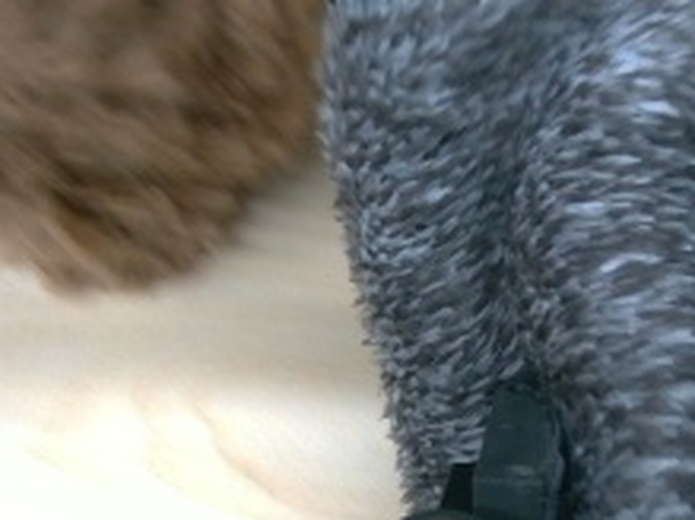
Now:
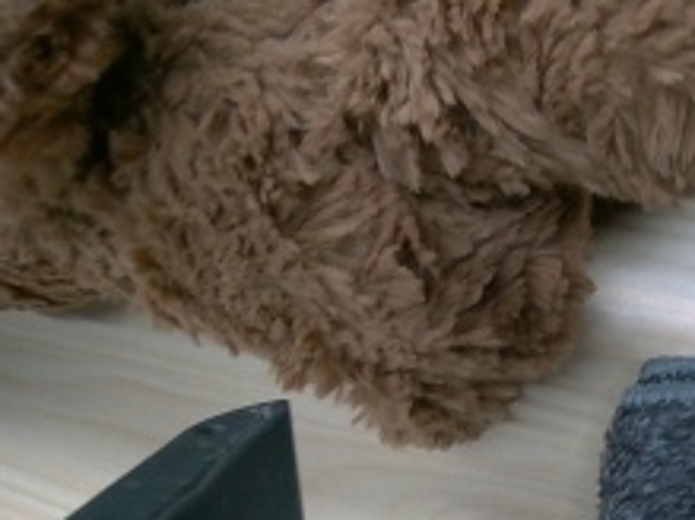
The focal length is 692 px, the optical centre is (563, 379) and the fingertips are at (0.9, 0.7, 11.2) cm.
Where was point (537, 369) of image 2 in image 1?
[255, 155]
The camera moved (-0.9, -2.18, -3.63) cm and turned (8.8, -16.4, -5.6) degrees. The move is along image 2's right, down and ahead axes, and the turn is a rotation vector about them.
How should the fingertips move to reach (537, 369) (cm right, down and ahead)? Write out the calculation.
Match in image 1: (255, 155)
Lens distortion: small
Corrected for the turn = (255, 155) rotated by (-8.8, 16.4, 5.6) degrees = (493, 264)
Parallax in y = 264 − 369 = -105 px
Pixels from centre = 264 − 379 = -115 px
Depth = (focal length × move down − pixels from centre × move ahead) / parallax = (692 × (-2.18) − (-115) × (-3.63)) / (-105) = (-1508.56 − 417.45) / (-105) = -1926.01 / (-105) = 18.3 cm
Right of the camera = (x − centre x) × depth / focal length = (537 − 563) × 18.3 / 692 = -0.7 cm
Down from the camera = (y − centre y) × depth / focal length = (369 − 379) × 18.3 / 692 = -0.3 cm
From the fingertips = (right, down, depth) − fingertips = (-0.7, -0.3, 18.3) − (0.9, 0.7, 11.2) = (-1.6, -1.0, 7.1) cm
Between the fingers? no
